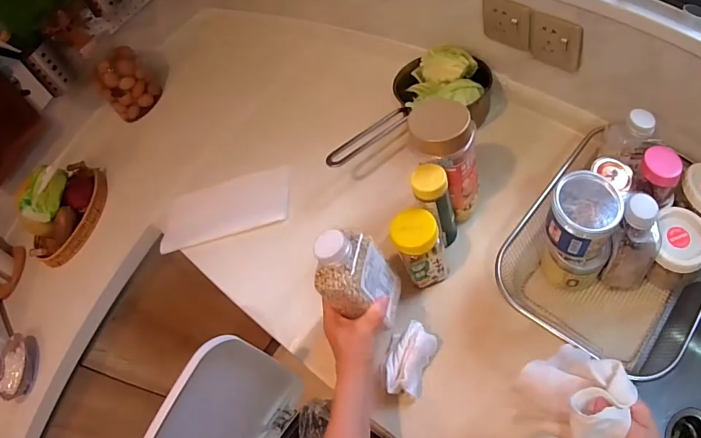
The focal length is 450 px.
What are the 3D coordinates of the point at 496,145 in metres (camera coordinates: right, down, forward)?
(0.246, -0.133, 0.735)

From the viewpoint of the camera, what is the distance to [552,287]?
1.859 ft

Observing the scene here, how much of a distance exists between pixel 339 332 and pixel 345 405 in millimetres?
87

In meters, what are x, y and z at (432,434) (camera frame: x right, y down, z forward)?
(0.099, 0.273, 0.508)

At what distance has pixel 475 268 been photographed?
0.614 m

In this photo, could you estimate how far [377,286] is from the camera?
0.532m

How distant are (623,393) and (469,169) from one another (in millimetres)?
363

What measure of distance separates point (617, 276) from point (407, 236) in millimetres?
281

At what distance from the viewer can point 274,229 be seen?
2.498 ft

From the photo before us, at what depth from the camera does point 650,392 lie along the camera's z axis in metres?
0.602

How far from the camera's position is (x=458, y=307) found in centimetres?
59.2

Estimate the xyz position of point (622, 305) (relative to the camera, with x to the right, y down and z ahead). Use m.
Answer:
(0.389, 0.113, 0.542)

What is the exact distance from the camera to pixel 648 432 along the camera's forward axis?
0.286m

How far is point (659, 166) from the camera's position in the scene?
1.501ft

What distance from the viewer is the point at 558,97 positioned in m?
0.689

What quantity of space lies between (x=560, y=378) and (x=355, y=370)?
23.4 centimetres
